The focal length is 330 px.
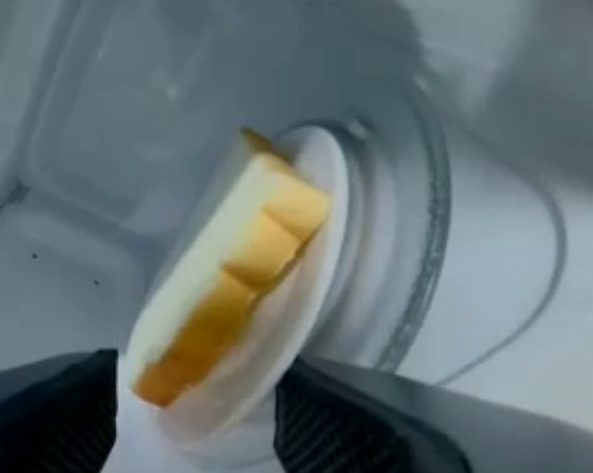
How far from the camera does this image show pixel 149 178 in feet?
0.990

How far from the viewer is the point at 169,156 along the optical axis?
0.292 m

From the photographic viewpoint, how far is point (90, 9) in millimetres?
193

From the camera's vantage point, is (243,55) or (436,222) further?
(243,55)

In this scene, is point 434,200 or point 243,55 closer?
point 434,200

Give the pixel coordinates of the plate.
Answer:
(322, 263)

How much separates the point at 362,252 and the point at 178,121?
0.218 metres

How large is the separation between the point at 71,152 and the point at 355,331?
0.985 feet

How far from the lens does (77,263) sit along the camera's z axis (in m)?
0.270

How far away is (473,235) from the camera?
10.8 centimetres

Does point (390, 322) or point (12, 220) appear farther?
point (12, 220)

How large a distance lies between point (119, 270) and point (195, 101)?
184mm

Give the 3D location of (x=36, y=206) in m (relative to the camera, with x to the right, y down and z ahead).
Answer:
(-0.259, -0.023, 0.265)

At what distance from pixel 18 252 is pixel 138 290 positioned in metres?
0.121

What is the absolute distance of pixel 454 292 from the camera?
0.353 feet

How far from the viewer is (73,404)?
0.064 metres

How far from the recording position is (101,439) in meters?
0.083

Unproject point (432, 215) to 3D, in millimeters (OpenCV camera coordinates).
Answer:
(48, -7, 119)
